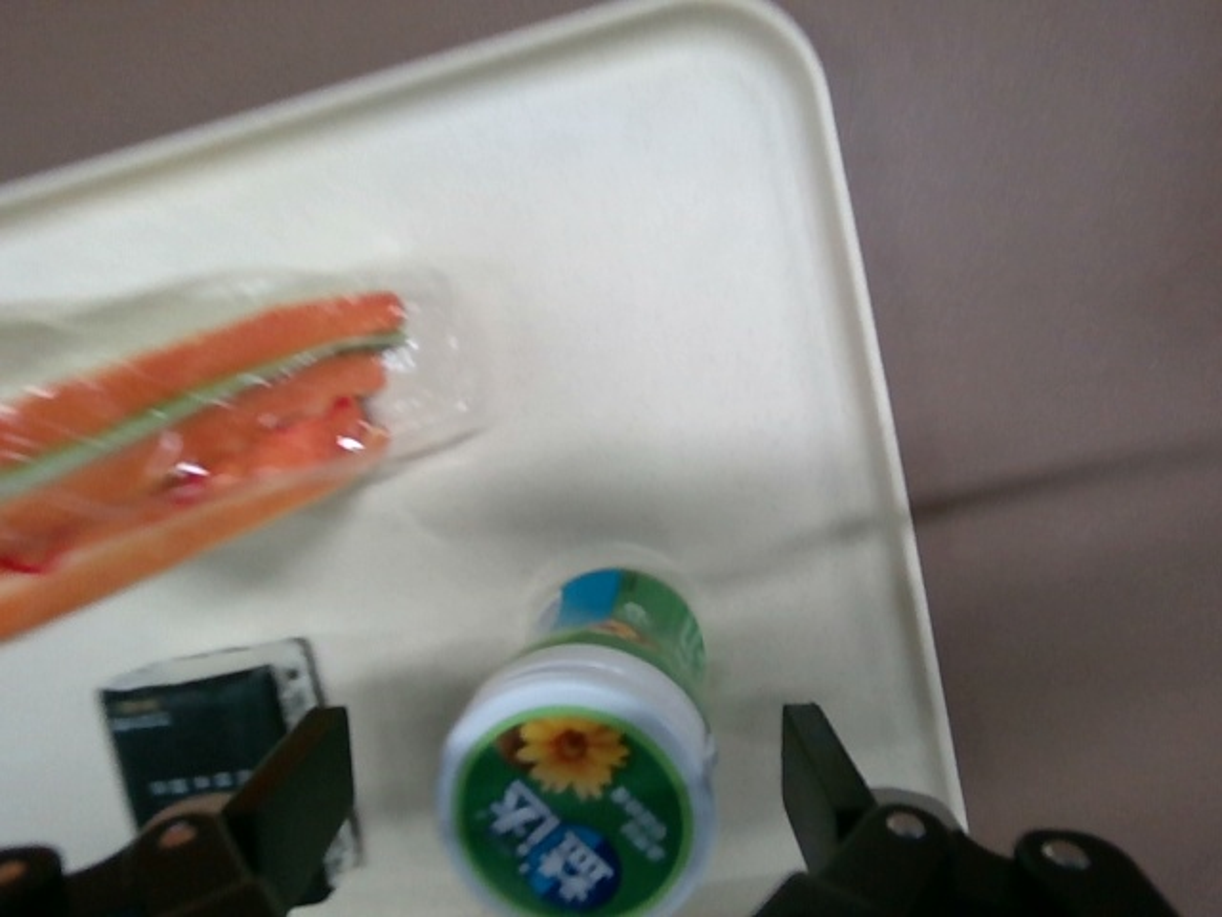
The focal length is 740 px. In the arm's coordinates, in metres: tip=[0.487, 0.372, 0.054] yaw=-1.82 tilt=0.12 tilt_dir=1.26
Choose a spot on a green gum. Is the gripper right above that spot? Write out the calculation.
Green gum: at (579, 776)
Where the gripper would land: (573, 712)
Error right in the picture ≈ 0.005 m
Error up in the picture ≈ -0.004 m
Picture right, in the arm's axes = (cos(yaw), sin(yaw)) = (cos(-1.82), sin(-1.82)) = (-0.247, -0.969)
Picture up, in the arm's axes = (-sin(yaw), cos(yaw)) = (0.969, -0.247)
Move = error right × picture right + error up × picture up = 0.005 × (-0.247, -0.969) + (-0.004) × (0.969, -0.247) = (-0.005, -0.004) m
Target = tip + move = (0.487, 0.372) + (-0.005, -0.004) = (0.482, 0.368) m
Length of the move = √((-0.005)² + (-0.004)²) = 0.006 m
Lined up (within 0.02 m)? 0.006 < 0.02, so yes
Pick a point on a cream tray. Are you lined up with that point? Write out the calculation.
Cream tray: at (764, 287)
Where the gripper would land: (573, 712)
Error right in the picture ≈ 0.044 m
Error up in the picture ≈ 0.093 m
Picture right, in the arm's axes = (cos(yaw), sin(yaw)) = (cos(-1.82), sin(-1.82)) = (-0.247, -0.969)
Picture up, in the arm's axes = (-sin(yaw), cos(yaw)) = (0.969, -0.247)
Move = error right × picture right + error up × picture up = 0.044 × (-0.247, -0.969) + 0.093 × (0.969, -0.247) = (0.079, -0.066) m
Target = tip + move = (0.487, 0.372) + (0.079, -0.066) = (0.566, 0.306) m
Length of the move = √(0.079² + (-0.066)²) = 0.103 m
Lined up (within 0.02 m)? 0.103 ≥ 0.02, so no
